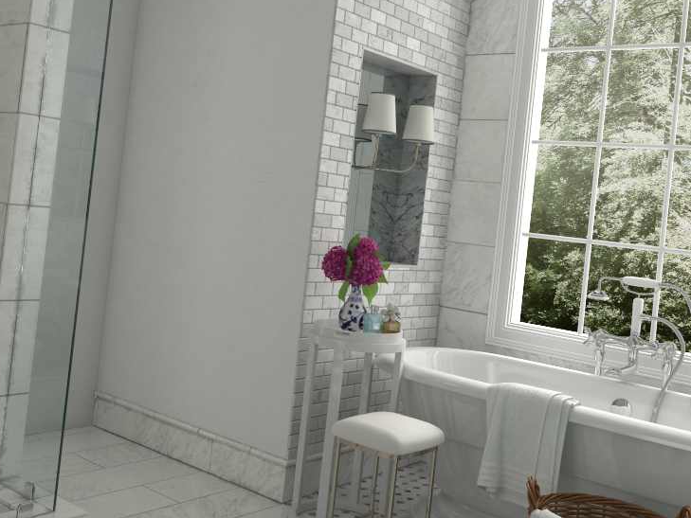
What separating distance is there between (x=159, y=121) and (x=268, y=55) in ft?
2.94

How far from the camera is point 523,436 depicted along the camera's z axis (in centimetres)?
340

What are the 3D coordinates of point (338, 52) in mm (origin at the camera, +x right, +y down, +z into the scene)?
(-32, -1006, 4028)

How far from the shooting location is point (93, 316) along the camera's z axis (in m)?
4.99

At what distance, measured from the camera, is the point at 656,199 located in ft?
30.4

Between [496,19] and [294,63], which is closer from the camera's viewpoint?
[294,63]

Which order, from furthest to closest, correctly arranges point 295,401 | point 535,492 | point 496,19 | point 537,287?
1. point 537,287
2. point 496,19
3. point 295,401
4. point 535,492

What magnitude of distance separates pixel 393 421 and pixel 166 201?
2013mm

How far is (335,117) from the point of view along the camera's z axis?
13.3ft

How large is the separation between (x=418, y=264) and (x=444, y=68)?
114 centimetres

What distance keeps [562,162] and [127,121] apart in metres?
6.32

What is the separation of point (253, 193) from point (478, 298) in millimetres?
1462

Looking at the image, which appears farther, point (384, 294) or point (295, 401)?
point (384, 294)

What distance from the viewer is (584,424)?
328 cm

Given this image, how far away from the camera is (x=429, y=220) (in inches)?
190

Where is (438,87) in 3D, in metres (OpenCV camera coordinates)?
(0.53, -0.98, 4.74)

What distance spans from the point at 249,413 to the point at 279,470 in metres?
0.32

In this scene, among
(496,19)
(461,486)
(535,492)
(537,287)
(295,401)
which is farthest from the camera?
(537,287)

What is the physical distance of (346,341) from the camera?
3.67m

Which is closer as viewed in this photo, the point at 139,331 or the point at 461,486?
the point at 461,486

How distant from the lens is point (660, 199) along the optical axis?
9229 mm

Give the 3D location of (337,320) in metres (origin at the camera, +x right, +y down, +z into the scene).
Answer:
(-0.04, 0.29, 4.06)

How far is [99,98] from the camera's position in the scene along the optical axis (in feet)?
10.2
